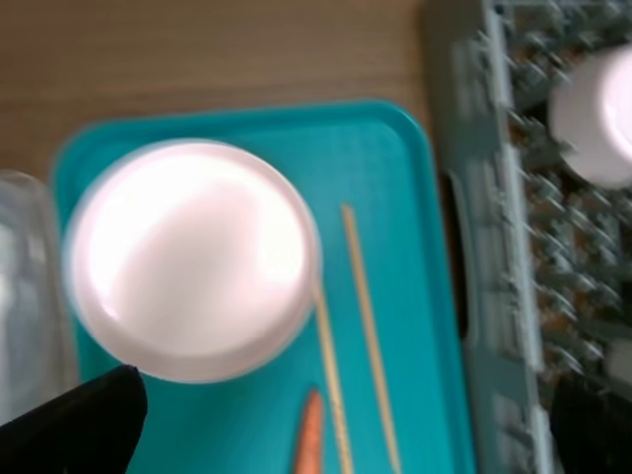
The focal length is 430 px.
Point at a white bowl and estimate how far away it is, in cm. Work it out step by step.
Position in the image: (192, 257)
Edges: (66, 246), (318, 275)
Apparent size = sqrt((318 - 66)^2 + (275 - 246)^2) = 254 px
Real size: about 18.8 cm
Depth = focal length * real size / apparent size = 430 * 18.8 / 254 = 31.8 cm
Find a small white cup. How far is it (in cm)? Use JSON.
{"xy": [628, 104], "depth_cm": 32.6}
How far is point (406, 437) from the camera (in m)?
0.38
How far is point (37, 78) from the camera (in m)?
0.33
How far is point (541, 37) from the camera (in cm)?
40.2
